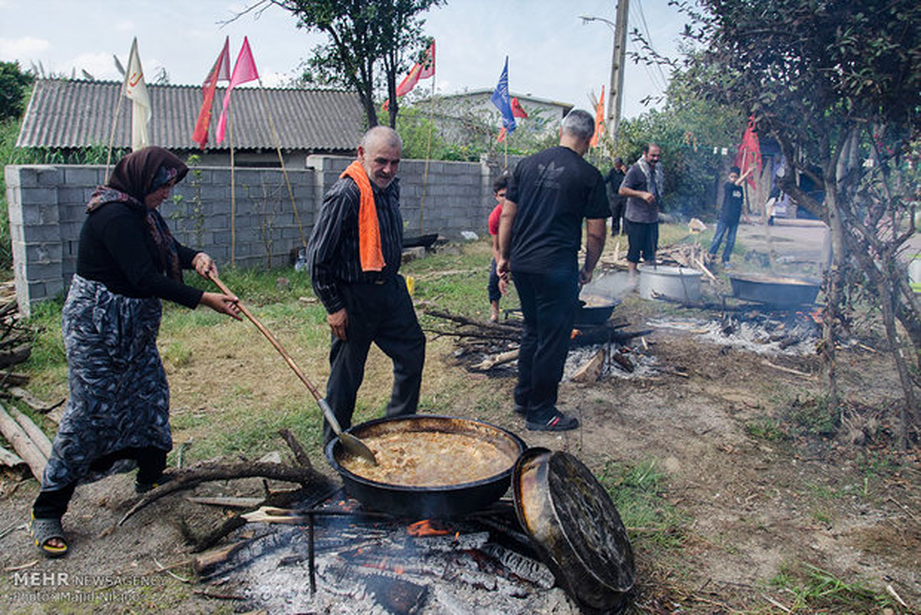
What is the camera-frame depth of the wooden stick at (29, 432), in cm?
423.8
